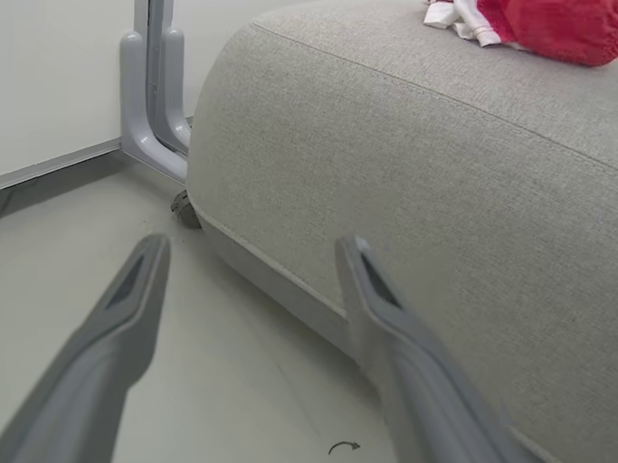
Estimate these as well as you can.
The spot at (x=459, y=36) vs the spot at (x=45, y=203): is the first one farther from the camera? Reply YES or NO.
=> NO.
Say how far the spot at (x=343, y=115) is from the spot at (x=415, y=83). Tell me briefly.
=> About 60 millimetres, straight-line.
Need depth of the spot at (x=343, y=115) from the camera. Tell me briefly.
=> Around 360 millimetres.
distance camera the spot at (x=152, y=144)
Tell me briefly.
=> About 681 millimetres from the camera.
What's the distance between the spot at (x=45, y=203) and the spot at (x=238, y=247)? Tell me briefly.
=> Around 349 millimetres.
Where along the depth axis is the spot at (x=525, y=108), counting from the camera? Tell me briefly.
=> Maybe 319 millimetres.
